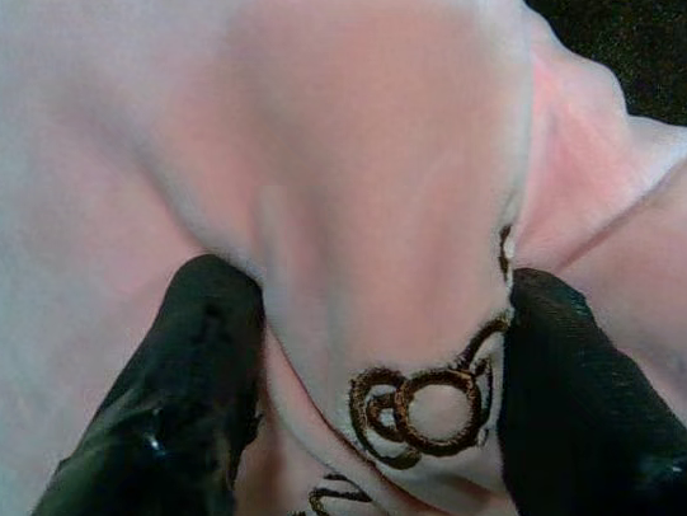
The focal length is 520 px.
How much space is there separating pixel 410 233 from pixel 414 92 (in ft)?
0.065

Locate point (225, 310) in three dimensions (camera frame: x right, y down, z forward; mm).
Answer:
(-17, 8, 74)

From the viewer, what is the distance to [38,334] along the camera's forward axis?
4.62 inches

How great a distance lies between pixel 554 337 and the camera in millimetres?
71

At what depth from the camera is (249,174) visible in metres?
0.081

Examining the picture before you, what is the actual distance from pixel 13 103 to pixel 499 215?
103 millimetres

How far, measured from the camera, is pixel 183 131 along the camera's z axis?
85mm

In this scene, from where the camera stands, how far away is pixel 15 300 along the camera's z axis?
0.120m

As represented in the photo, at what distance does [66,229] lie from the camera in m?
0.106

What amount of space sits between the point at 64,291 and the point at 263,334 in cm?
5.6

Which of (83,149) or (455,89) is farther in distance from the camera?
(83,149)

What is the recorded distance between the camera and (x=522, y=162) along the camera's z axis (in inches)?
3.21

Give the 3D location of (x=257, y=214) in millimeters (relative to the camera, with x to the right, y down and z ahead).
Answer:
(-14, -7, 82)

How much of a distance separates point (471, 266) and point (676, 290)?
0.045 m

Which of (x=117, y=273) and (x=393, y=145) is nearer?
(x=393, y=145)

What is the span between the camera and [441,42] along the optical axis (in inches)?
2.91

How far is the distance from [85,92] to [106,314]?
0.145ft

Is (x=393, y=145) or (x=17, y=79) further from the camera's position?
(x=17, y=79)

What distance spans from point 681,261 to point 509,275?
38 mm

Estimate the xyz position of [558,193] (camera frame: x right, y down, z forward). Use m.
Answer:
(0.038, -0.011, 0.093)

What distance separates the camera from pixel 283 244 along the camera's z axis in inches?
3.11
